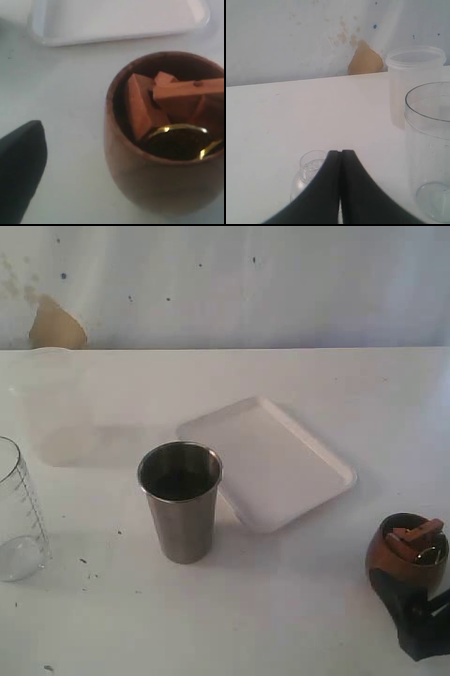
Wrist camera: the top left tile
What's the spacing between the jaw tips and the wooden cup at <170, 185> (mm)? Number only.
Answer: 14
